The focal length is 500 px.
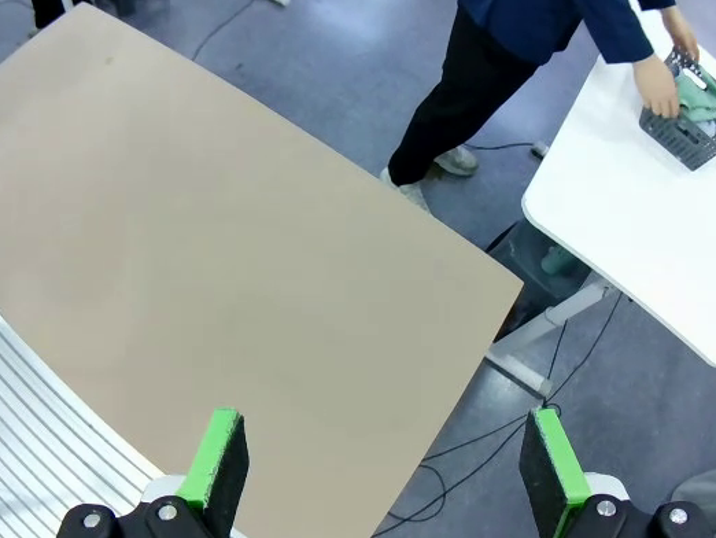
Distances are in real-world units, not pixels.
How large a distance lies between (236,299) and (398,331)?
10.11 inches

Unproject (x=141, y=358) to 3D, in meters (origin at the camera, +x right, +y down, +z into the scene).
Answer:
(-0.325, 0.132, 0.693)

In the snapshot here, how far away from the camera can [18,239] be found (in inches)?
28.64

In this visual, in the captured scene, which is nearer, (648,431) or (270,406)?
(270,406)

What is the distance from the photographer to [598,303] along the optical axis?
188.1 cm

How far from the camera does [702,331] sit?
887 mm

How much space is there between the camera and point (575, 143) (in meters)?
1.017

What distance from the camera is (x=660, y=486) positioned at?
5.289 feet

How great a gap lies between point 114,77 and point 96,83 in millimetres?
39

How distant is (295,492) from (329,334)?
243mm

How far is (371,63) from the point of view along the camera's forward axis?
218.9 centimetres

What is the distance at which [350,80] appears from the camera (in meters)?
2.125

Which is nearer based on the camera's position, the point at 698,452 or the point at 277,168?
the point at 277,168

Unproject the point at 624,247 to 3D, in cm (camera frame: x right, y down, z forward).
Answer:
(55.0, -4.9, 93.0)

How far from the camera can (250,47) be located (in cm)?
212.8

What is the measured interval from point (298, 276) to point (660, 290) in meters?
0.735

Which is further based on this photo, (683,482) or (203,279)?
(683,482)

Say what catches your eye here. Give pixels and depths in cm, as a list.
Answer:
- green towel (700, 103): 100.4 cm
